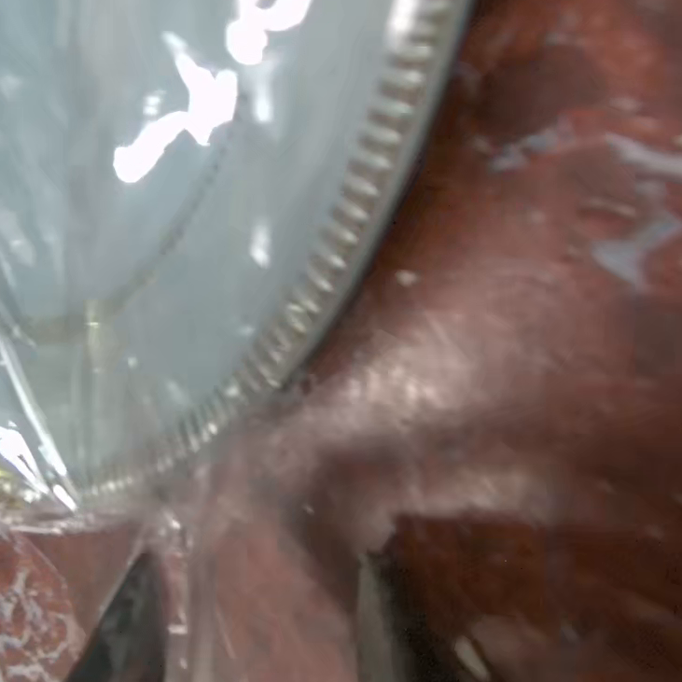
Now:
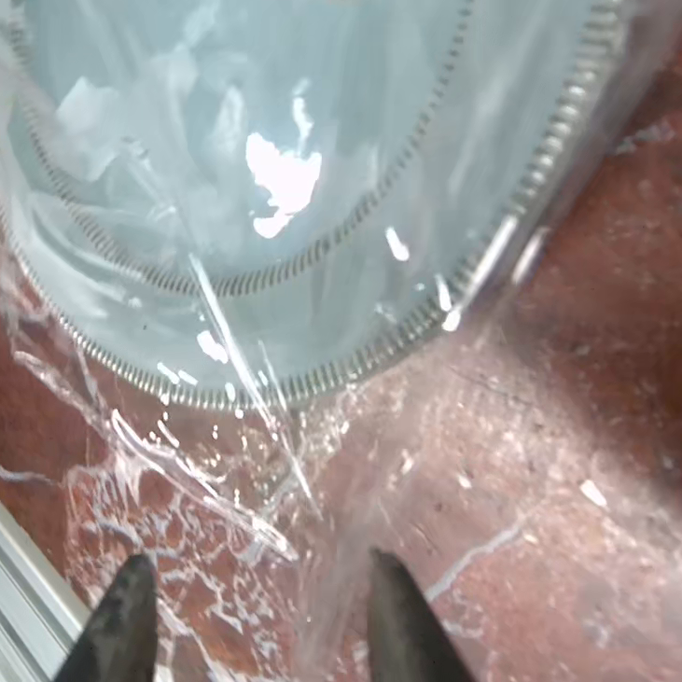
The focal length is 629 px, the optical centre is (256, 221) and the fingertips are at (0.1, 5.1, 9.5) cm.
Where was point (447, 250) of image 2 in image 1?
[268, 292]
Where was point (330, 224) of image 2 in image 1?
[139, 257]
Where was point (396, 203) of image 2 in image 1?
[208, 234]
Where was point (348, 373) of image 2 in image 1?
[173, 455]
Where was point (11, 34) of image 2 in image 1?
out of view
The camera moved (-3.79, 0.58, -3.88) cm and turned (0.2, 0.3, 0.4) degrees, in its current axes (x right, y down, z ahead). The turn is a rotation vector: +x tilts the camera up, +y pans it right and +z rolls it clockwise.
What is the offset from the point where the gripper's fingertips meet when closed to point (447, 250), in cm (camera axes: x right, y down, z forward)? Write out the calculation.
In image 1: (268, 292)
Lens distortion: small
Without the rotation = (268, 292) rotated by (-0.2, -0.3, -0.4) degrees = (265, 294)
Shift in x = 265 − 447 = -182 px
Pixels from centre = 265 − 256 = 9 px
Depth = (focal length × move right − pixels from centre × move ahead) / shift = (629 × (-3.79) − 9 × (-3.88)) / (-182) = (-2383.91 − (-34.92)) / (-182) = -2348.99 / (-182) = 12.9 cm
Right of the camera = (x − centre x) × depth / focal length = (447 − 256) × 12.9 / 629 = 3.9 cm
Down from the camera = (y − centre y) × depth / focal length = (250 − 221) × 12.9 / 629 = 0.6 cm
From the fingertips = (right, down, depth) − fingertips = (3.9, 0.6, 12.9) − (0.1, 5.1, 9.5) = (3.8, -4.5, 3.4) cm
Is that point where the fingertips would close? no
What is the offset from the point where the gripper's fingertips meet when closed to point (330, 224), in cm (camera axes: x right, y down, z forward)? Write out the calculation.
In image 1: (139, 257)
Lens distortion: small
Without the rotation = (139, 257) rotated by (-0.2, -0.3, -0.4) degrees = (136, 260)
Shift in x = 136 − 330 = -194 px
Pixels from centre = 136 − 256 = -120 px
Depth = (focal length × move right − pixels from centre × move ahead) / shift = (629 × (-3.79) − (-120) × (-3.88)) / (-194) = (-2383.91 − 465.6) / (-194) = -2849.51 / (-194) = 14.7 cm
Right of the camera = (x − centre x) × depth / focal length = (330 − 256) × 14.7 / 629 = 1.7 cm
Down from the camera = (y − centre y) × depth / focal length = (224 − 221) × 14.7 / 629 = 0.1 cm
From the fingertips = (right, down, depth) − fingertips = (1.7, 0.1, 14.7) − (0.1, 5.1, 9.5) = (1.6, -5.0, 5.2) cm
Is that point where the fingertips would close? no
